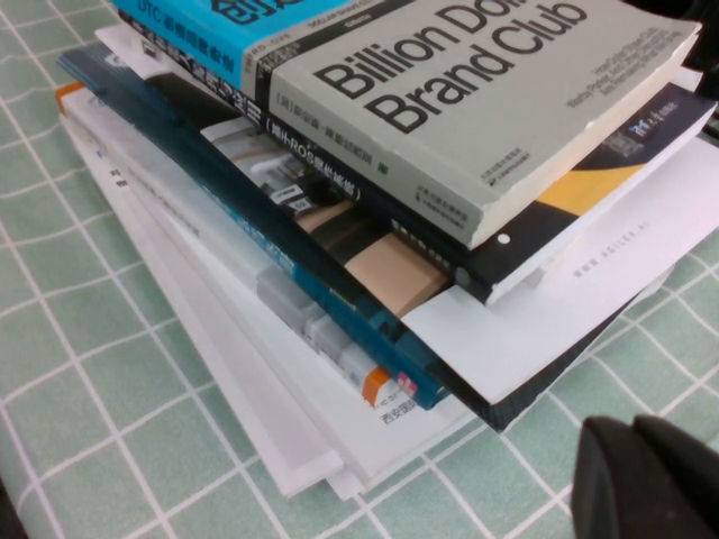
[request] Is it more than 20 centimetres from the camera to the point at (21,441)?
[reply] Yes.
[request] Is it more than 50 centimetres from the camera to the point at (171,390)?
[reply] No.
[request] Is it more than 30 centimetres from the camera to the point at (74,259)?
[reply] Yes.
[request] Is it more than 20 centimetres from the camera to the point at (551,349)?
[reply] Yes.
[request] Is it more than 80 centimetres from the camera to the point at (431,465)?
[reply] No.
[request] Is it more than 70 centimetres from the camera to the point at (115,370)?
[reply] No.
